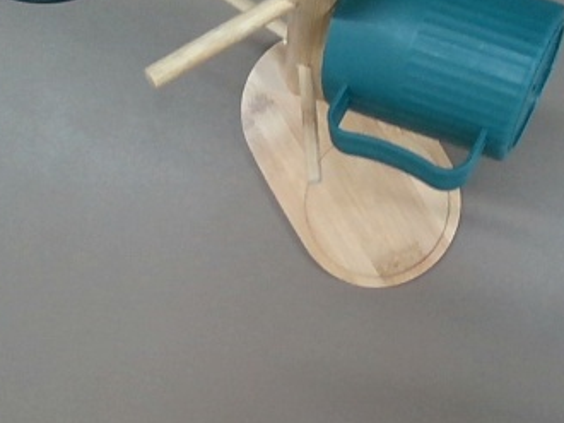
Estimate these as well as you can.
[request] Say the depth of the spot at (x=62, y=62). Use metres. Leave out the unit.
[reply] 0.557
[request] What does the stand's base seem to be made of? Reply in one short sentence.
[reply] It seems to be made of light-coloured wood or bamboo.
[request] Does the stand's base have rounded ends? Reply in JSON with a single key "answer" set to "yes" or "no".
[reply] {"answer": "yes"}
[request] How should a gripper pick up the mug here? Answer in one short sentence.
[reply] Grip it by the handle or around the body and slide it gently off its peg without tipping the stand.
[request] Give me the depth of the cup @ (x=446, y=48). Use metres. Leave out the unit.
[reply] 0.309
